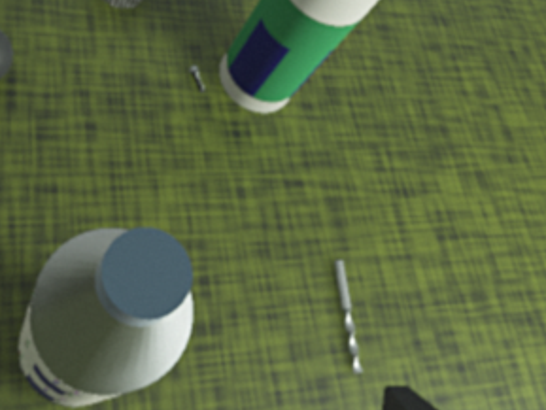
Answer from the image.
### is the bottle near [84, 327] behind the spot at pixel [248, 259] depth-wise
no

### Can you tell how far the spot at pixel [152, 201] is from the camera?
around 40.2 cm

### Give the 3D distance separating the bottle near [84, 327] and the spot at pixel [208, 231].
around 20.9 cm

### Find the distance between the spot at pixel [388, 118] and the camera.
around 51.8 cm

### i need the depth for the spot at pixel [59, 34]
around 41.5 cm

### Has the spot at pixel [208, 231] got more than 60 cm of space between it and the camera?
no

### What distance separates the spot at pixel [150, 208] from the camera?
around 40.0 cm

